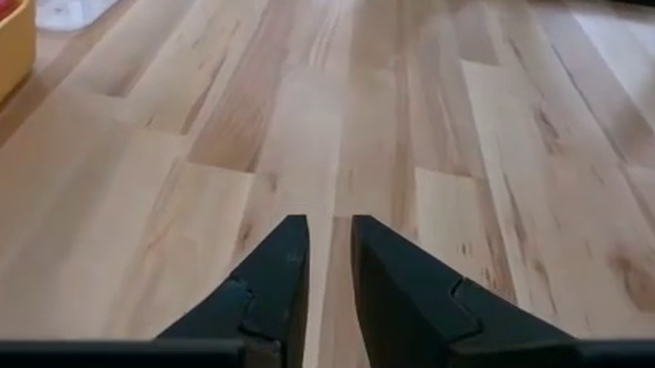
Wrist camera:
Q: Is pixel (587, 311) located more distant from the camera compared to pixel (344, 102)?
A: no
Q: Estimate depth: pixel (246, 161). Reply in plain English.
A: About 10.9 in.
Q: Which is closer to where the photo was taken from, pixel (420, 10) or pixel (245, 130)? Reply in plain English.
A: Pixel (245, 130), I think.
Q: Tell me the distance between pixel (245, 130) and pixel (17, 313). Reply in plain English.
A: I'd say 6.0 in.
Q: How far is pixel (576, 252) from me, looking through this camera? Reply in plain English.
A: Pixel (576, 252) sits about 10.6 in away.
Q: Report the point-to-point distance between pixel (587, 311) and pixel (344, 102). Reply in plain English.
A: They're about 7.1 in apart.
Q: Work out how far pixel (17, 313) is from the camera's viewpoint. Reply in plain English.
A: That's 7.5 in.
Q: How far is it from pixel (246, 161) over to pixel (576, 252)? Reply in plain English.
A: Straight line: 7.0 in.
